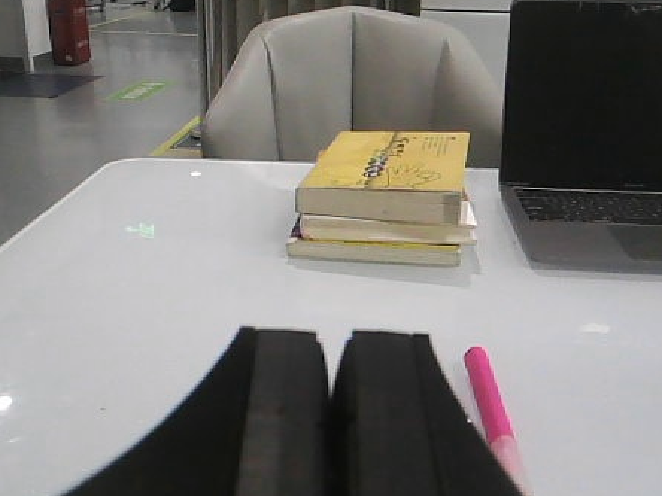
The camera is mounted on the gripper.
the surface at x=540, y=110 or the surface at x=445, y=106 farther away: the surface at x=445, y=106
depth order the surface at x=533, y=343 vs the surface at x=403, y=137 - farther: the surface at x=403, y=137
3D distance between the surface at x=403, y=137 and the surface at x=533, y=343: 33.6 cm
nearer item, the surface at x=582, y=331 vs the surface at x=121, y=474: the surface at x=121, y=474
range to the surface at x=32, y=338: 51.9 cm
Distance (the surface at x=540, y=110, the surface at x=582, y=331): 34.7 cm
